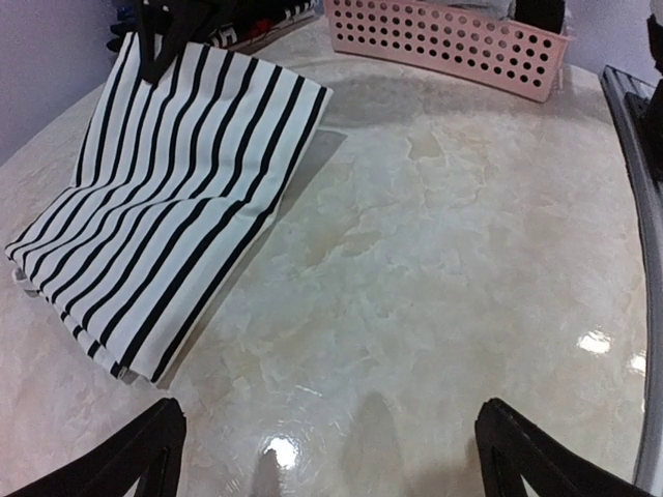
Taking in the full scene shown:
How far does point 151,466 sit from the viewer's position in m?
0.077

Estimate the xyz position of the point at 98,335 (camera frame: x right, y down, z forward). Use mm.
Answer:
(-132, 53, 168)

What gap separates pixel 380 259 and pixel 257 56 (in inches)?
13.98

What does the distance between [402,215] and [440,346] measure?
0.297 ft

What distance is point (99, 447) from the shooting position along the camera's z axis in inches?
2.37

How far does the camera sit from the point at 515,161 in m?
0.255

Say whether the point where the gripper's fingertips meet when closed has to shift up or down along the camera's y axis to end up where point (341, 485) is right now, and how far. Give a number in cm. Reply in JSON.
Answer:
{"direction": "down", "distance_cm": 5.4}

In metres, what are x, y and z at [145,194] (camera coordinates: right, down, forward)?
(-0.142, -0.038, 0.246)

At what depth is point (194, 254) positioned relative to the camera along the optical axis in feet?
0.669

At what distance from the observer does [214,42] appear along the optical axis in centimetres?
38.3

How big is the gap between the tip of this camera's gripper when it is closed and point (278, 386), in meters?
0.077

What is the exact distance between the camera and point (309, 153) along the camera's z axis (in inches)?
10.74

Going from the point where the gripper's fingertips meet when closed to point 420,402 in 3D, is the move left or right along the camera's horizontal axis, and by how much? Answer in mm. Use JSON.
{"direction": "right", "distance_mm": 43}

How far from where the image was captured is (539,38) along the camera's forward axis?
26.0cm

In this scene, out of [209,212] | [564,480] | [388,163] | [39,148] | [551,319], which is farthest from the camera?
[39,148]

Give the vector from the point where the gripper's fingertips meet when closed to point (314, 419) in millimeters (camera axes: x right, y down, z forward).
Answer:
(-7, 30, 59)

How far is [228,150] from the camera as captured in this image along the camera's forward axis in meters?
0.236

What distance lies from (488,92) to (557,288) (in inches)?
9.41

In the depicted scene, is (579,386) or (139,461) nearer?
(139,461)

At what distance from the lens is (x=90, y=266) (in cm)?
20.6

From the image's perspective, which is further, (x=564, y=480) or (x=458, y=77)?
(x=458, y=77)

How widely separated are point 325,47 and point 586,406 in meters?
0.470

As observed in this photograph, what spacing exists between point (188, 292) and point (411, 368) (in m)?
0.129

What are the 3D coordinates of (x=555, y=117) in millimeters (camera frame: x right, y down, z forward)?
(235, -131, 298)

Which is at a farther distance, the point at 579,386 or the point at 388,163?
the point at 388,163

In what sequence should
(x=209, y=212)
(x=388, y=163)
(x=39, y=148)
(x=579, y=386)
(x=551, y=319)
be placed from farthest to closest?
(x=39, y=148) → (x=388, y=163) → (x=209, y=212) → (x=551, y=319) → (x=579, y=386)

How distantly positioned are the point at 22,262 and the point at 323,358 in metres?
0.250
